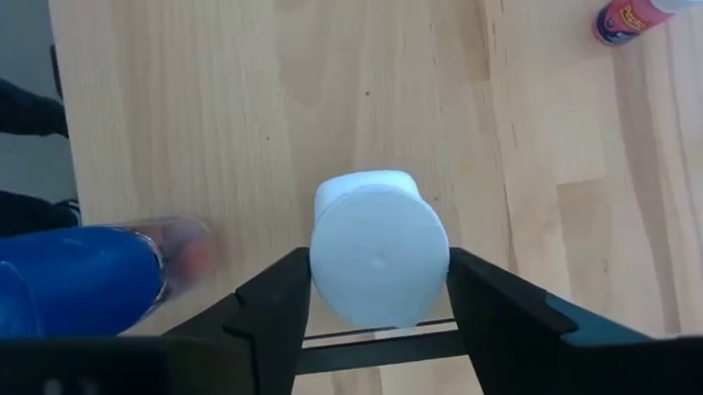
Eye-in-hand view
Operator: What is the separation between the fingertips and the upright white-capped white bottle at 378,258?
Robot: roughly 0.012 m
